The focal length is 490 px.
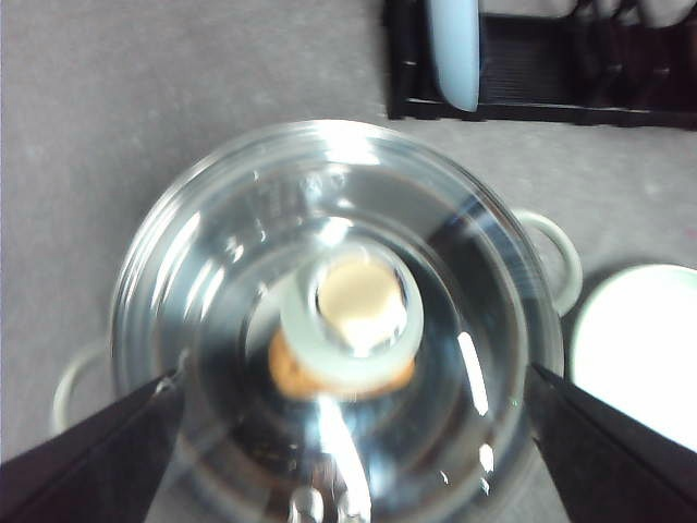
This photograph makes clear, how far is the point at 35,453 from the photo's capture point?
84mm

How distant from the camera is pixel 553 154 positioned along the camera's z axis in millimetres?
489

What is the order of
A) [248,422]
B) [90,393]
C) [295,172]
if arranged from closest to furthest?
[295,172]
[248,422]
[90,393]

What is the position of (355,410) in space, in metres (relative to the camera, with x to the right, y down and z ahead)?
(-0.005, 0.109, 0.362)

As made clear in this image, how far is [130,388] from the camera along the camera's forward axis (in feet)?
0.832

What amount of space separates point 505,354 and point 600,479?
21.6 cm

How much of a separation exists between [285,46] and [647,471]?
48.7cm

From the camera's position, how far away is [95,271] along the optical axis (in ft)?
1.310

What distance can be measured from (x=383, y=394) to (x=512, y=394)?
4.50 inches

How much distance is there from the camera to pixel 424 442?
12.82 inches

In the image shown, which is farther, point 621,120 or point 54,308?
point 621,120

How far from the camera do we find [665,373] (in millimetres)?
433

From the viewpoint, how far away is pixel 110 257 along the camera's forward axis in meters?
0.404

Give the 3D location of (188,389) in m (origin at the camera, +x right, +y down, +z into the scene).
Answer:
(-0.105, 0.078, 0.301)

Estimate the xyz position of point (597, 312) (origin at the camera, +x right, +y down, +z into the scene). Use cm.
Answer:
(20.4, 4.5, 43.1)

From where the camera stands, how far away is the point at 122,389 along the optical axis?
0.825 feet

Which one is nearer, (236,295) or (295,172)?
(295,172)

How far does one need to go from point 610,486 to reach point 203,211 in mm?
247

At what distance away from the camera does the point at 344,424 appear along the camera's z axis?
0.355 meters

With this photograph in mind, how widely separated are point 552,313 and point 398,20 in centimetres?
30.4

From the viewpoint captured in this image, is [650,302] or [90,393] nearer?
[90,393]

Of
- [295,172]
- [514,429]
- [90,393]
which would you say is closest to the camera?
[514,429]
